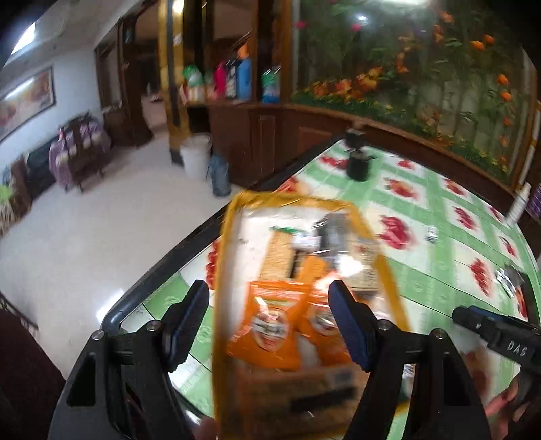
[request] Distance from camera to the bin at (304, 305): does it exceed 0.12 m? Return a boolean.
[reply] True
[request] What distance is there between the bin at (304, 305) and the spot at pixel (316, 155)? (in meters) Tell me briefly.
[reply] I get 0.43 m.
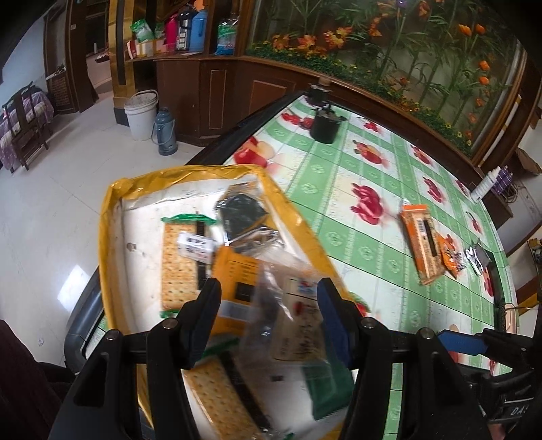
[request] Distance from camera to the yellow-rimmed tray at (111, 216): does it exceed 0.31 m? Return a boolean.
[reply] False
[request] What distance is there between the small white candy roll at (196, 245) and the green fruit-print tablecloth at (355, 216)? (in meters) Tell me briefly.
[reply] I get 0.23 m.
